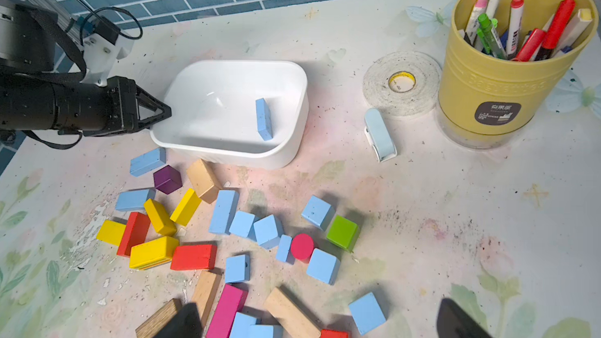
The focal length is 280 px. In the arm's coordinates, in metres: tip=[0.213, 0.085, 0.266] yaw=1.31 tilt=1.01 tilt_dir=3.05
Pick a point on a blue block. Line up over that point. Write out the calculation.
Blue block: pixel (366, 311)
Spot straight below the gripper: (370, 321)
Gap right in the image ≈ -0.003 m
Gap up in the image ≈ 0.007 m
Image right, in the arm's axes = (cos(yaw), sin(yaw)) = (cos(1.31), sin(1.31)) = (0.258, 0.966)
Image up, in the arm's axes = (-sin(yaw), cos(yaw)) = (-0.966, 0.258)
Move = gap right × image right + gap up × image up = -0.003 × (0.258, 0.966) + 0.007 × (-0.966, 0.258) = (-0.008, -0.001) m
New position = tip + move = (0.213, 0.085) + (-0.008, -0.001) = (0.205, 0.084) m
Distance to move = √((-0.008)² + (-0.001)²) = 0.008 m
Lined up already (within 0.02 m)? 0.008 < 0.02, so yes
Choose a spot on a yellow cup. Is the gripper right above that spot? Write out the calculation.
Yellow cup: pixel (492, 92)
Spot straight below the gripper: (370, 321)
Gap right in the image ≈ 0.146 m
Gap up in the image ≈ 0.185 m
Image right, in the arm's axes = (cos(yaw), sin(yaw)) = (cos(1.31), sin(1.31)) = (0.258, 0.966)
Image up, in the arm's axes = (-sin(yaw), cos(yaw)) = (-0.966, 0.258)
Move = gap right × image right + gap up × image up = 0.146 × (0.258, 0.966) + 0.185 × (-0.966, 0.258) = (-0.141, 0.189) m
New position = tip + move = (0.213, 0.085) + (-0.141, 0.189) = (0.072, 0.274) m
Distance to move = √((-0.141)² + 0.189²) = 0.236 m
Lined up (within 0.02 m)? 0.236 ≥ 0.02, so no
